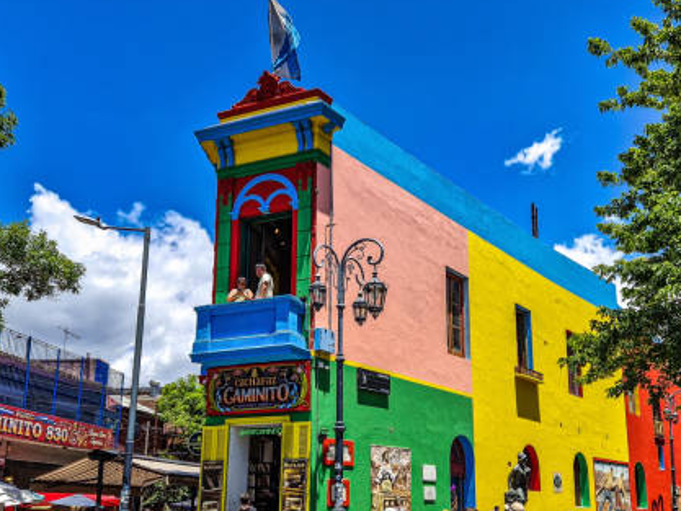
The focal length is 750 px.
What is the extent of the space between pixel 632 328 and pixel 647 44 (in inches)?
255

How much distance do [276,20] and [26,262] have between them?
7839mm

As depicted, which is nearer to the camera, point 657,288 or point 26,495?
point 657,288

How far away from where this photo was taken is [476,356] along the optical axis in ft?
64.3

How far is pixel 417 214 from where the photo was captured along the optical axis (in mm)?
18536

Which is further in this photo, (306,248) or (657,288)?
(306,248)

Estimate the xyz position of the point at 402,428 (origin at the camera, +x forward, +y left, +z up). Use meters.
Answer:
(16.32, -1.38, -3.83)

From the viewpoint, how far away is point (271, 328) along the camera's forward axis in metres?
14.6

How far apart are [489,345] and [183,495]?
72.2ft

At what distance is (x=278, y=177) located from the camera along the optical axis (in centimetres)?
1613

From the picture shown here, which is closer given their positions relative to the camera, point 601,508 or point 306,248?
point 306,248

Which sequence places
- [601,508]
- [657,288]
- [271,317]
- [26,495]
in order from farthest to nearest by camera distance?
[601,508] → [26,495] → [271,317] → [657,288]

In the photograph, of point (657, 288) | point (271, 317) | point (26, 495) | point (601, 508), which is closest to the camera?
point (657, 288)

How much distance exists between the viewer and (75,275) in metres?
15.6

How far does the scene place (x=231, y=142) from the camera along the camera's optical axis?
16.7 metres

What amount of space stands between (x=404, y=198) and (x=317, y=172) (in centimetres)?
327

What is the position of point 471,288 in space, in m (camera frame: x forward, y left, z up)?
(19.93, -3.52, -0.88)

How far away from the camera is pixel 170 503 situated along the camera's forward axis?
112 ft

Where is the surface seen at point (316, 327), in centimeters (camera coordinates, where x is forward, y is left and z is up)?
(1483, 48, -143)

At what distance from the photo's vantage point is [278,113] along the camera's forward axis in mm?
15839

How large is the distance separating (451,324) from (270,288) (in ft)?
19.5

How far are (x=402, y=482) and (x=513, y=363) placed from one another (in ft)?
22.6

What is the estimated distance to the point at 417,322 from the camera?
698 inches
